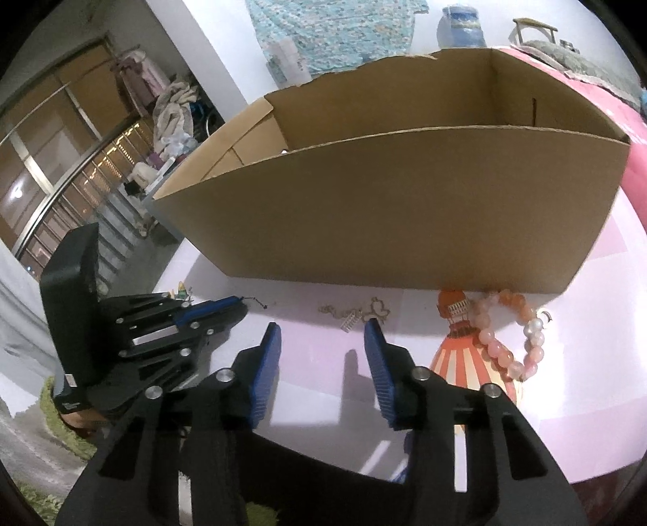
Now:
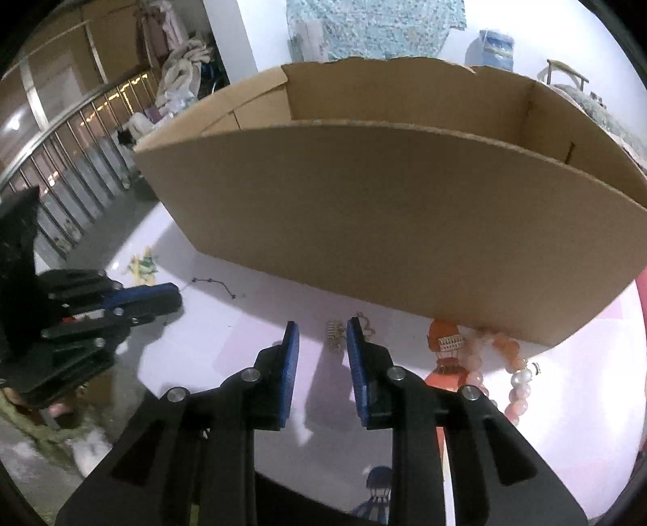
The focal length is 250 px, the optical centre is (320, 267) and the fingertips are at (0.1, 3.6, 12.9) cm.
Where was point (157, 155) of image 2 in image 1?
[173, 200]
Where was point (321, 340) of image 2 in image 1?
[345, 327]
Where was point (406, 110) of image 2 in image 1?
[385, 109]
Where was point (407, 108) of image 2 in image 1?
[386, 107]
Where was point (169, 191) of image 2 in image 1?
[192, 229]
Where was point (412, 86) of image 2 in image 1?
[384, 86]
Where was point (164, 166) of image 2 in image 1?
[182, 208]
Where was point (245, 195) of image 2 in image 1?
[257, 218]
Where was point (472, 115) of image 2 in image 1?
[444, 99]
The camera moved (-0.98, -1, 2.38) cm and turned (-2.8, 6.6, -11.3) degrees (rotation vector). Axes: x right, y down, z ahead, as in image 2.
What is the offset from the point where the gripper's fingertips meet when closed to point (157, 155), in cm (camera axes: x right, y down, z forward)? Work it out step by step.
Match in image 1: (173, 200)
Lens distortion: too large to triangulate
Depth by eye: about 11.1 cm
Right of the camera: about -9.5 cm
Down from the camera: about -6.5 cm
From the fingertips = (right, down, depth) - fingertips = (-9.5, -6.5, 11.1) - (0.1, 3.6, 12.9) = (-9.6, -10.1, -1.8) cm
Between the fingers? no
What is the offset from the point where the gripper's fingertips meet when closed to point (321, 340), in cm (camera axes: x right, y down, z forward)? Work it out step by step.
Match in image 1: (345, 327)
Lens distortion: small
Without the rotation = (345, 327) rotated by (2.8, -6.6, 11.3) degrees = (305, 315)
Shift in y = 315 - 340 = -25 px
Pixels from centre = 315 - 267 = 48 px
Depth = (focal length * move down - pixels from centre * move ahead) / shift = (250 * (-1) - 48 * 2.38) / (-25) = (-250 - 114.24) / (-25) = -364.24 / (-25) = 14.6 cm
Right of the camera = (x - centre x) * depth / focal length = (321 - 320) * 14.6 / 250 = 0.1 cm
Down from the camera = (y - centre y) * depth / focal length = (340 - 267) * 14.6 / 250 = 4.3 cm
From the fingertips = (right, down, depth) - fingertips = (0.1, 4.3, 14.6) - (0.1, 3.6, 12.9) = (0.0, 0.7, 1.7) cm
Between the fingers? maybe
